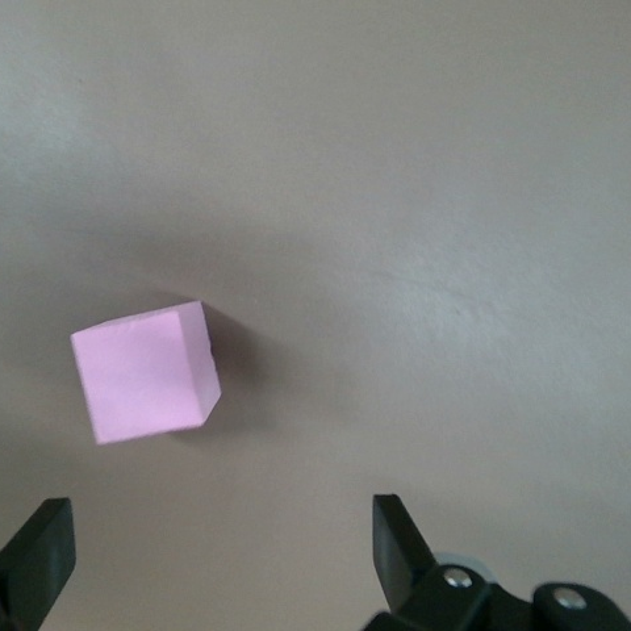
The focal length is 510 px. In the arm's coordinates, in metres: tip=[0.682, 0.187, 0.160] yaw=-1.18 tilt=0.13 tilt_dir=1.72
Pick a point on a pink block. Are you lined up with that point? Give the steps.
Pink block: at (147, 373)
Where the gripper would land: (270, 390)
Offset right in the picture ~ -0.058 m
Offset up in the picture ~ 0.023 m
Picture right, in the arm's axes = (cos(yaw), sin(yaw)) = (cos(-1.18), sin(-1.18)) = (0.381, -0.925)
Picture up, in the arm's axes = (-sin(yaw), cos(yaw)) = (0.925, 0.381)
Move = offset right * picture right + offset up * picture up = -0.058 * (0.381, -0.925) + 0.023 * (0.925, 0.381) = (-0.001, 0.062) m
Target = tip + move = (0.682, 0.187) + (-0.001, 0.062) = (0.681, 0.249) m
Distance to move = sqrt((-0.001)**2 + 0.062**2) = 0.062 m
Lined up (within 0.02 m)? 0.062 >= 0.02, so no
